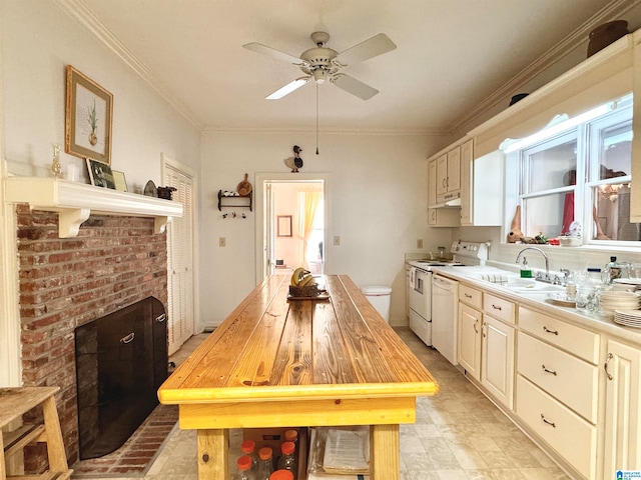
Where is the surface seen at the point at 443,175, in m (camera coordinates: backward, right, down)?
(-3.92, 1.43, -0.75)

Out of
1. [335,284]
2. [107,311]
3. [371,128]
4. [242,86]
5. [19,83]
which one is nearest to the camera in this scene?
[19,83]

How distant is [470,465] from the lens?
72.9 inches

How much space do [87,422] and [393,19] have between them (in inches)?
117

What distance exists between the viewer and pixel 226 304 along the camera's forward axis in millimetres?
4391

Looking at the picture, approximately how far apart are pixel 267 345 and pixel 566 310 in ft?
4.94

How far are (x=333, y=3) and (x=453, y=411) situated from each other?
2780 millimetres

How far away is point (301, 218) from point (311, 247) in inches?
26.2

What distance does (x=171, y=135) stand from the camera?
131 inches

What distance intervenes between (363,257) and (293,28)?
9.32 feet

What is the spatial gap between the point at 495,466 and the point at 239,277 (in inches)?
130

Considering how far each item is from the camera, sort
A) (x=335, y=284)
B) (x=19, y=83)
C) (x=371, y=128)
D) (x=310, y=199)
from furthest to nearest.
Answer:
1. (x=310, y=199)
2. (x=371, y=128)
3. (x=335, y=284)
4. (x=19, y=83)

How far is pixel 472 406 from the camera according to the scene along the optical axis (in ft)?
8.12

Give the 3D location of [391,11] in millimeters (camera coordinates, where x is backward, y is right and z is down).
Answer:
(-1991, 419, -1358)

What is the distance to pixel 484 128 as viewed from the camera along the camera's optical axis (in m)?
2.97

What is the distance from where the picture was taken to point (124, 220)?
2342 mm

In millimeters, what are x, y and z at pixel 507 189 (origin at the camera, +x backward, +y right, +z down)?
(-3221, 1793, -485)

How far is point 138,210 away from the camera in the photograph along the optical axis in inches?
84.2

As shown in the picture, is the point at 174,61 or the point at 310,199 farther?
the point at 310,199

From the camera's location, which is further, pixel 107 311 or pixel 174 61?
pixel 174 61

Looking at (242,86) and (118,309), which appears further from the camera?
(242,86)

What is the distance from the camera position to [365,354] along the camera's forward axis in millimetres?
1144

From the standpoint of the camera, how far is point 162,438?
2.13 m
